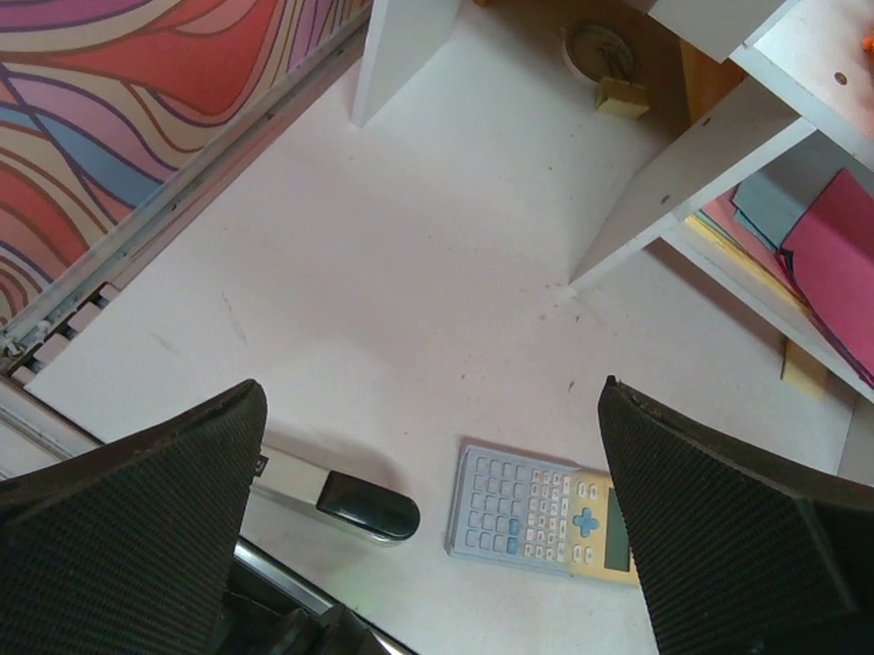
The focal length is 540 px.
How much more must the gripper move forward for its fingers to be level with the stapler at pixel 335,498? Roughly is fine. Tell me briefly.
Still 5 centimetres.

Compared with the jaws, is the calculator at pixel 546,513 on the left or the right? Tell me briefly.
Right, that's it.

From the tips of the fingers, how far forward along the approach axis is the calculator at pixel 546,513? Roughly is fine. Tell me briefly.
About 7 centimetres.

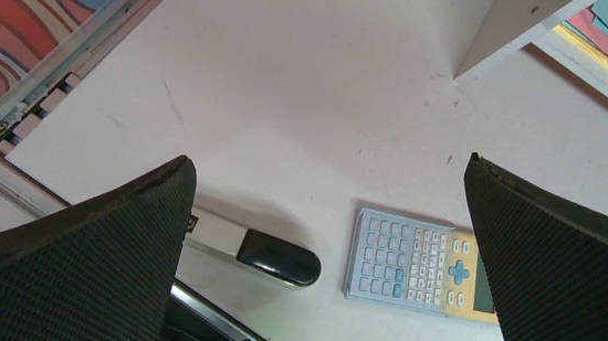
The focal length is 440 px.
How much more must the gripper move forward for its fingers to be level with the black-tipped stapler at pixel 273,257? Roughly is fine. Tell me briefly.
Still 5 centimetres.

Compared with the jaws, is the black-tipped stapler at pixel 273,257 on the left or the right? Tell me briefly.
Left, that's it.

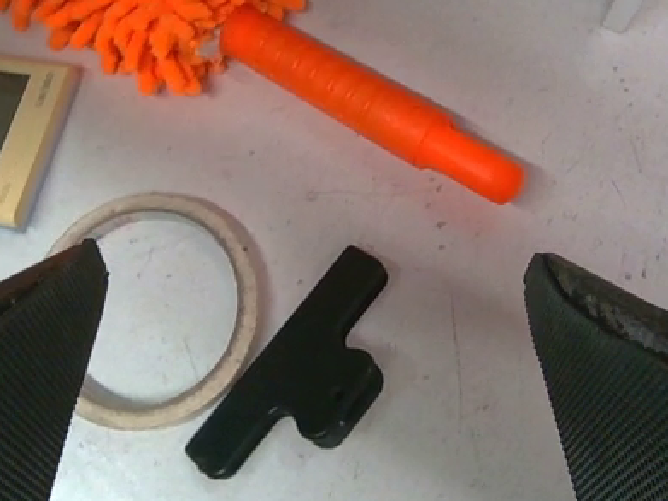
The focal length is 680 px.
How much more must the gripper move forward for its fingers to be level with the black plastic clip at pixel 289,366? Roughly is fine. Tell me briefly.
Still 3 centimetres.

Compared with the jaws, is the black plastic clip at pixel 289,366 on the left or the right? Tell me briefly.
Left, that's it.

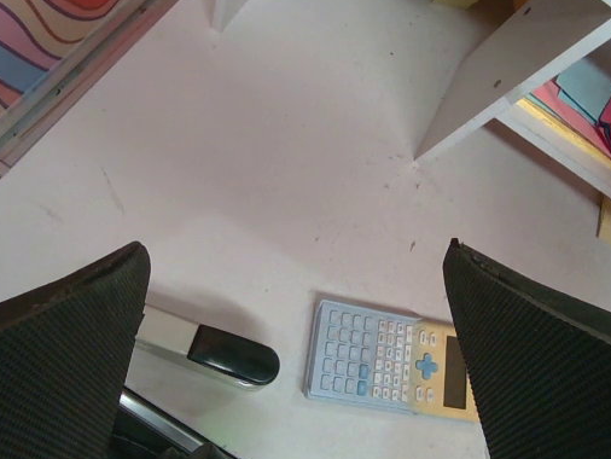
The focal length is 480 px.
How much more must the gripper move forward for its fingers to be level with the shelf leg at pixel 518,63? Roughly is fine. Tell me briefly.
Still 24 centimetres.

Compared with the jaws, is the shelf leg at pixel 518,63 on the left or the right? Tell me briefly.
Right, that's it.

